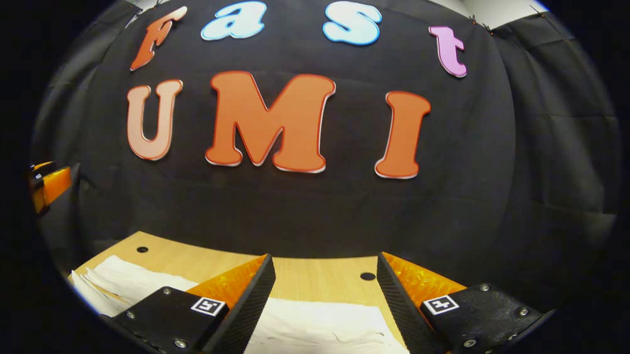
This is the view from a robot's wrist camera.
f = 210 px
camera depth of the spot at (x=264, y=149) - 53.1 cm.
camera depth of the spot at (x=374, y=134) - 55.8 cm.
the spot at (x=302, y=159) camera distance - 54.8 cm.
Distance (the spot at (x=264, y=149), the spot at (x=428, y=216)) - 63.9 cm.
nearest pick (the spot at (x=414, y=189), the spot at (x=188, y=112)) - The spot at (x=188, y=112).
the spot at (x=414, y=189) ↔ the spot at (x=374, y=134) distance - 26.1 cm.
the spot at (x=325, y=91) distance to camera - 50.8 cm.
